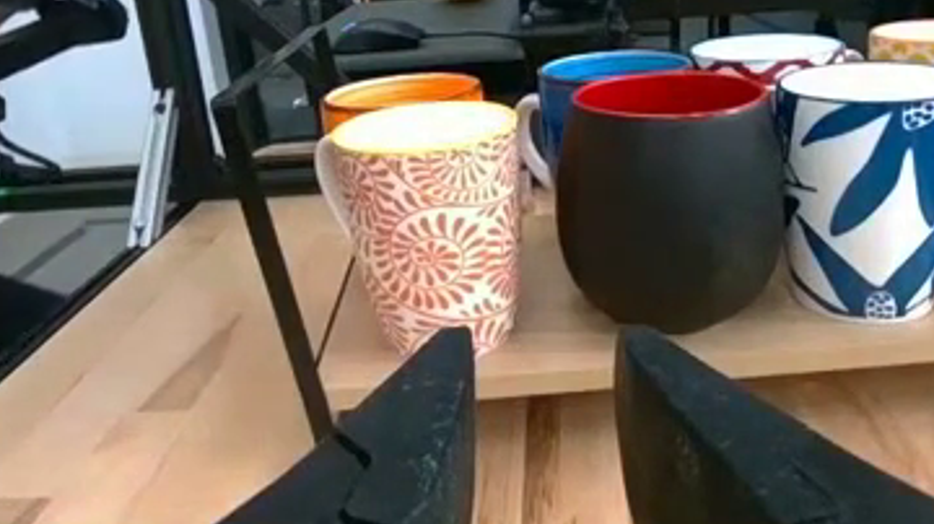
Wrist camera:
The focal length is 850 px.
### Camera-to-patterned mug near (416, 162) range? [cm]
Approx. 33.8 centimetres

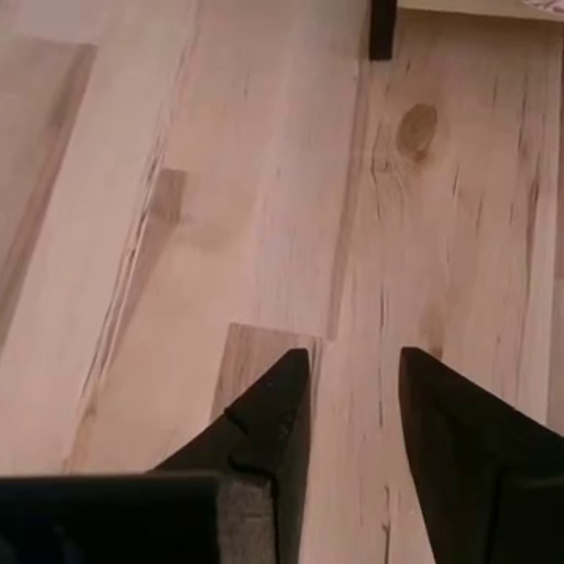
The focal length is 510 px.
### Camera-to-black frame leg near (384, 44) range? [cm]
Approx. 24.0 centimetres

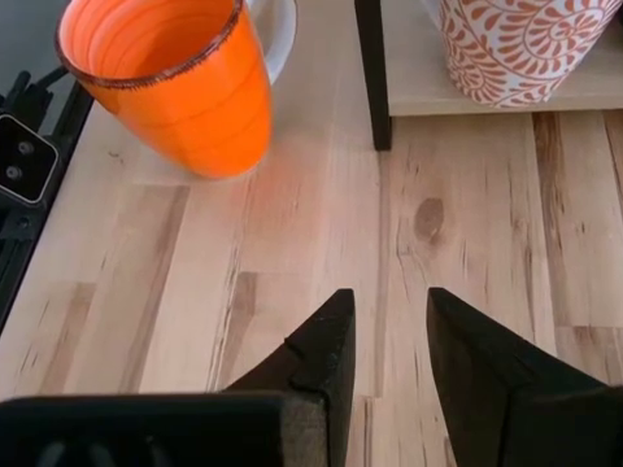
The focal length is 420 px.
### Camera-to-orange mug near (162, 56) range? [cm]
Approx. 23.9 centimetres

